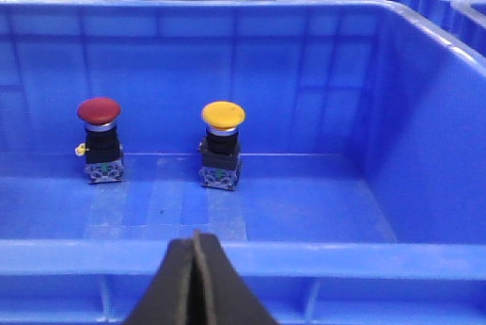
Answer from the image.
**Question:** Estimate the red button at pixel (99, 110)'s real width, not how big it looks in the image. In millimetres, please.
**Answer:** approx. 37 mm

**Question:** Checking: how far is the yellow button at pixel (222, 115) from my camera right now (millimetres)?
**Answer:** approx. 394 mm

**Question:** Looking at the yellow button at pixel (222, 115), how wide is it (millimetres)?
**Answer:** approx. 36 mm

